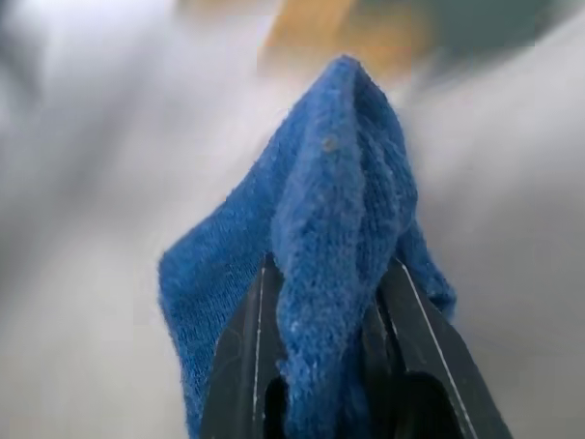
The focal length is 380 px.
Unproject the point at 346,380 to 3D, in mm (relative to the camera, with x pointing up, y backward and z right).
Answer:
(-25, -61, 8)

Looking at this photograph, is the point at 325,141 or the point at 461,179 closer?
the point at 325,141

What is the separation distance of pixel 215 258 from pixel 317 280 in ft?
0.191

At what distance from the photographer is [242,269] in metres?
0.111

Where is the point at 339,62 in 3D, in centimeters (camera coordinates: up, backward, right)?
(3.8, -9.1, 1.1)

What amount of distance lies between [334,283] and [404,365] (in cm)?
1.6

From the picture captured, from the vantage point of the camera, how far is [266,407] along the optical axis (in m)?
0.055

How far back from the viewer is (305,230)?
63 mm

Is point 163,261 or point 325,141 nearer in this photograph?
point 325,141

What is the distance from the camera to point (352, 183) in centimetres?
6.6

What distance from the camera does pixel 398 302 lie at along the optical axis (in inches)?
2.69

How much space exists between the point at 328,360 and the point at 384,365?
0.035ft

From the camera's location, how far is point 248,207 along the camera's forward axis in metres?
0.110

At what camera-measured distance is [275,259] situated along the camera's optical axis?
7.4 cm

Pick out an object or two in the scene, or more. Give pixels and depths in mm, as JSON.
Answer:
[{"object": "blue sock", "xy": [317, 265], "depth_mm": 61}]

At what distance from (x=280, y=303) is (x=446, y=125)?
98 mm

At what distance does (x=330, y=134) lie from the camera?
7.0 cm

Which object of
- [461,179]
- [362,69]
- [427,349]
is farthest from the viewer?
[461,179]
